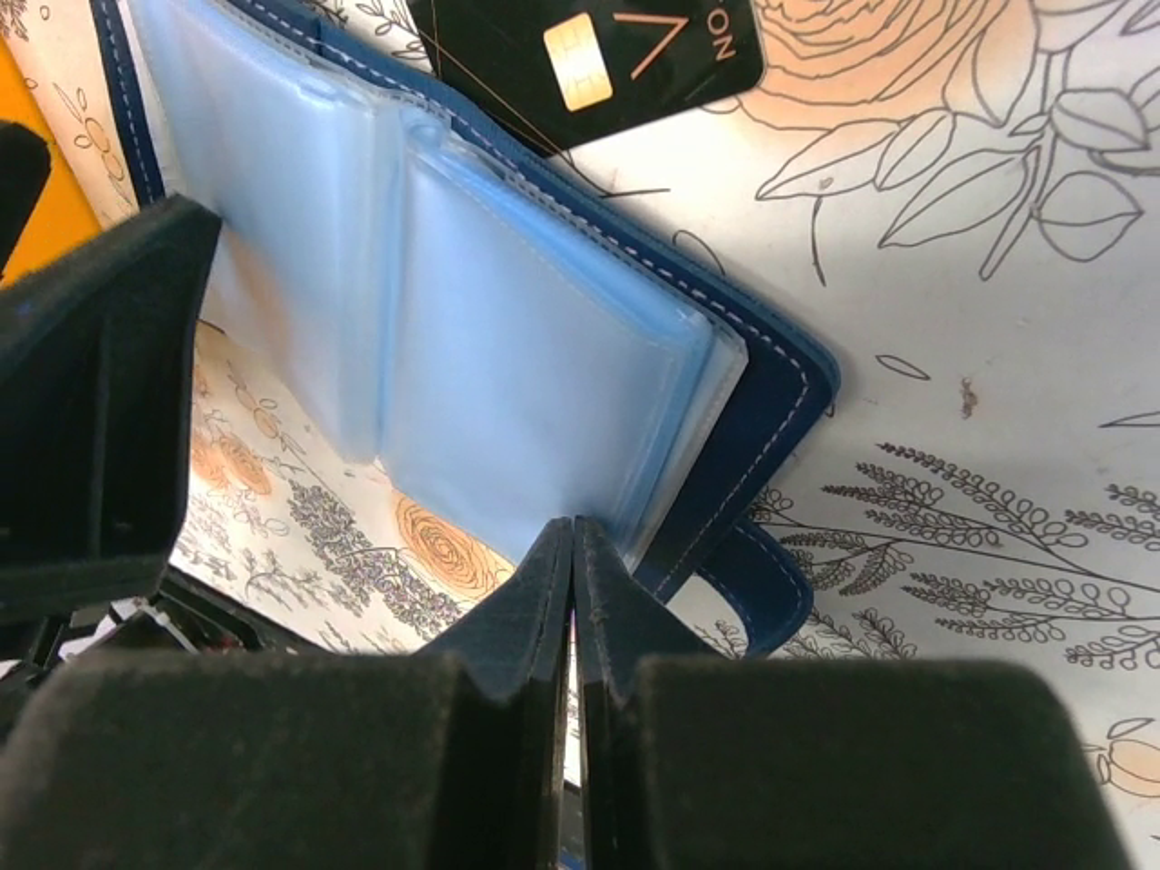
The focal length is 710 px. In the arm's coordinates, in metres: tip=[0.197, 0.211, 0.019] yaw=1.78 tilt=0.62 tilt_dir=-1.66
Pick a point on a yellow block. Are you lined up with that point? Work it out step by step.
Yellow block: at (62, 222)
Spot straight below the gripper: (598, 510)
Offset right in the picture ~ -0.184 m
Offset up in the picture ~ 0.027 m
Picture right, in the arm's axes = (cos(yaw), sin(yaw)) = (cos(1.78), sin(1.78)) = (-0.208, 0.978)
Picture up, in the arm's axes = (-sin(yaw), cos(yaw)) = (-0.978, -0.208)
Move = offset right * picture right + offset up * picture up = -0.184 * (-0.208, 0.978) + 0.027 * (-0.978, -0.208) = (0.012, -0.186) m
New position = tip + move = (0.197, 0.211) + (0.012, -0.186) = (0.209, 0.025) m
Length of the move = sqrt(0.012**2 + (-0.186)**2) = 0.186 m
Lined up (within 0.02 m)? 0.186 >= 0.02, so no
